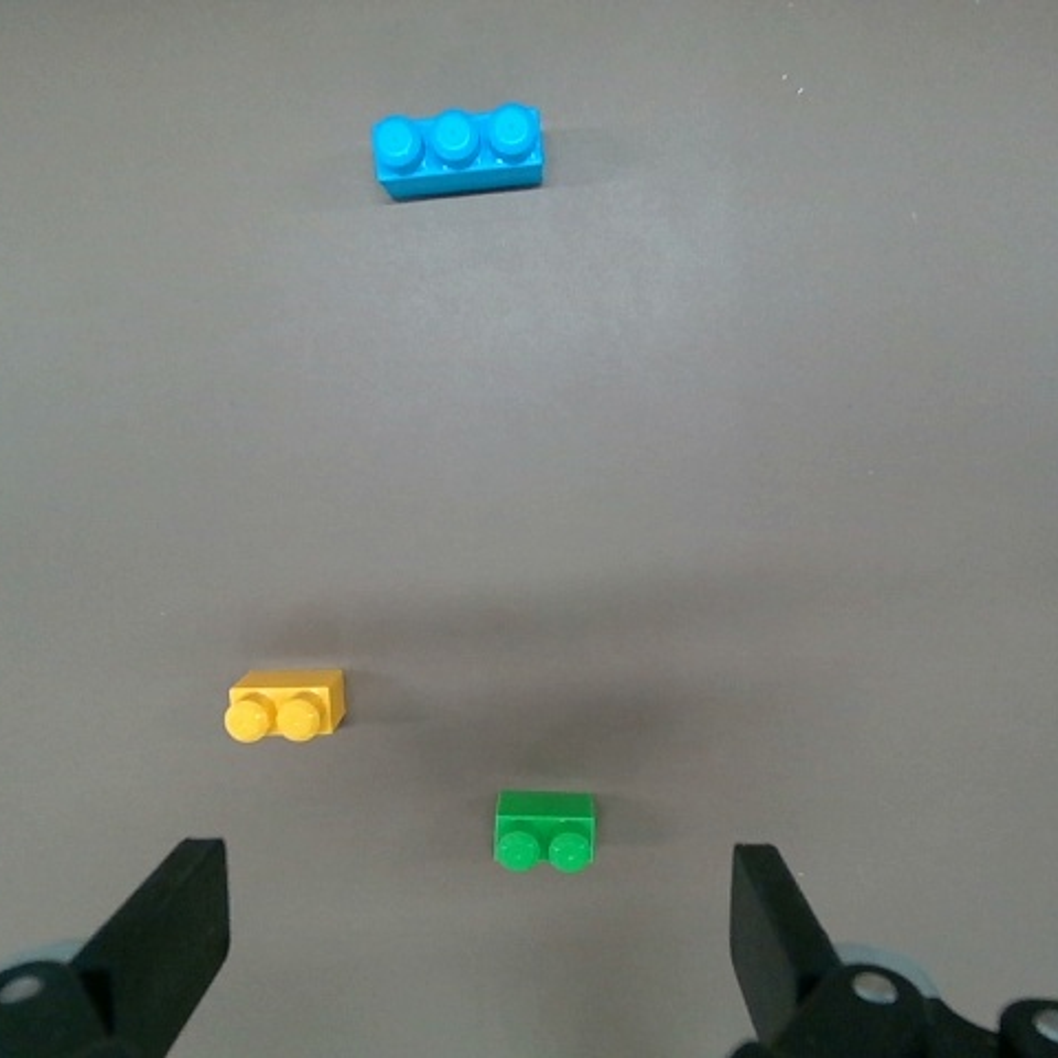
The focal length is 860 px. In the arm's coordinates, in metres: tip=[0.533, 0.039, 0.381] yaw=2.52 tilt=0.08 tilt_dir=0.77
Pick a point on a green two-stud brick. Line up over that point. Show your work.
Green two-stud brick: pixel (547, 827)
Where the gripper would land: (531, 533)
Gap right in the picture ≈ 0.006 m
Gap up in the picture ≈ -0.179 m
Picture right, in the arm's axes = (cos(yaw), sin(yaw)) = (cos(2.52), sin(2.52)) = (-0.813, 0.582)
Picture up, in the arm's axes = (-sin(yaw), cos(yaw)) = (-0.582, -0.813)
Move = gap right · picture right + gap up · picture up = 0.006 · (-0.813, 0.582) + (-0.179) · (-0.582, -0.813) = (0.099, 0.149) m
New position = tip + move = (0.533, 0.039) + (0.099, 0.149) = (0.632, 0.188) m
Distance to move = √(0.099² + 0.149²) = 0.179 m
Lined up before moving (within 0.02 m)? 0.179 ≥ 0.02, so no
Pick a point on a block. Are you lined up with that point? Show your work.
Block: pixel (459, 153)
Where the gripper would land: (531, 533)
Gap right in the picture ≈ -0.034 m
Gap up in the picture ≈ 0.221 m
Picture right, in the arm's axes = (cos(yaw), sin(yaw)) = (cos(2.52), sin(2.52)) = (-0.813, 0.582)
Picture up, in the arm's axes = (-sin(yaw), cos(yaw)) = (-0.582, -0.813)
Move = gap right · picture right + gap up · picture up = -0.034 · (-0.813, 0.582) + 0.221 · (-0.582, -0.813) = (-0.101, -0.199) m
New position = tip + move = (0.533, 0.039) + (-0.101, -0.199) = (0.432, -0.160) m
Distance to move = √((-0.101)² + (-0.199)²) = 0.223 m
Lined up (within 0.02 m)? 0.223 ≥ 0.02, so no
